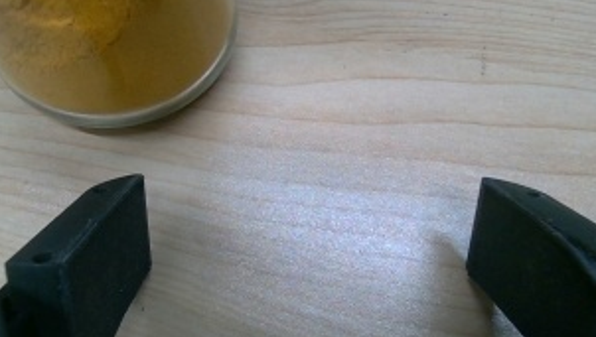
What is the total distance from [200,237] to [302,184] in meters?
0.039

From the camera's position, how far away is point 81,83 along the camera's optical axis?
0.437ft

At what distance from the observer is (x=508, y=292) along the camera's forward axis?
9.0 cm

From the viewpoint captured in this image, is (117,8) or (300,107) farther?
(300,107)

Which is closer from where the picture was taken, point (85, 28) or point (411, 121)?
point (85, 28)

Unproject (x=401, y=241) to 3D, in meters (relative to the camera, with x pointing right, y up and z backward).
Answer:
(0.033, -0.023, -0.139)

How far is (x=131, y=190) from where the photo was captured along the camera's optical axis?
0.292ft

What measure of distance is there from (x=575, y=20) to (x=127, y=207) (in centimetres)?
18.5

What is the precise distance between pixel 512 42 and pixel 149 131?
14.4cm

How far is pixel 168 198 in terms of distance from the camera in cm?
14.5

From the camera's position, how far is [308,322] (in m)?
0.129

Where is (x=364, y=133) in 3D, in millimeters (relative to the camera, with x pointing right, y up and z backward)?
(23, 13, -155)

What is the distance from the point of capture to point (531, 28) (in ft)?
0.576

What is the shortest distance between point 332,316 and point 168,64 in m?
0.095

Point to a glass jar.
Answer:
(101, 24)

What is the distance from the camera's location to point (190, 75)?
14.6 cm

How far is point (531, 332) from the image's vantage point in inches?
3.28
